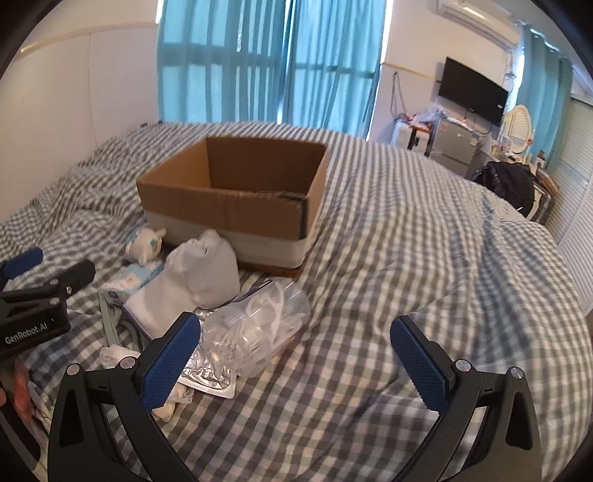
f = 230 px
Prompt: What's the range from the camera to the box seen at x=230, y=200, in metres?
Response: Depth: 0.21 metres.

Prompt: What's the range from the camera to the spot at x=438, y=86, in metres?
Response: Depth: 1.38 metres.

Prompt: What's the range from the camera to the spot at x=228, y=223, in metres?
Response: Depth: 0.23 metres.

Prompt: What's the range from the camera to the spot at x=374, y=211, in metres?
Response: Depth: 0.35 metres.

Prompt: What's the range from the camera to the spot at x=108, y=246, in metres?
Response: Depth: 0.27 metres.

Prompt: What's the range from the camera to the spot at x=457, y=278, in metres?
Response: Depth: 0.26 metres.

